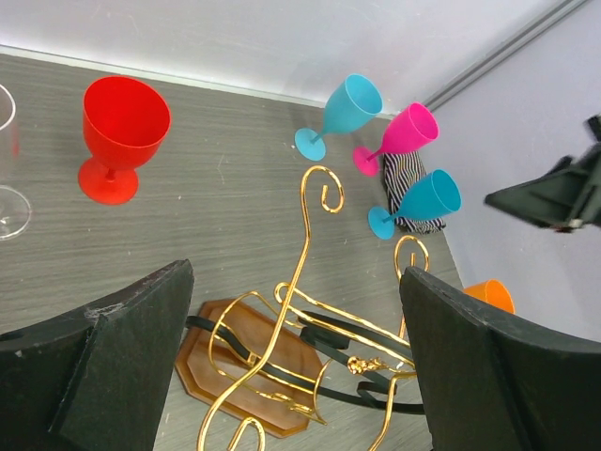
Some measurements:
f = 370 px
Operator: From the camera, how far is point x=254, y=278? Reply in plain English.
Robot: Looking through the camera, point x=254, y=278 is about 56.9 cm away.
Operator: Quick one: depth of point x=200, y=117? Reply in plain English.
Robot: Seen from the camera, point x=200, y=117 lies at a depth of 61.9 cm.
Operator: Can you see whether point x=80, y=85 or point x=498, y=139 is farther from the camera? Reply in plain English.
Robot: Between point x=80, y=85 and point x=498, y=139, the more distant from the lens is point x=498, y=139.
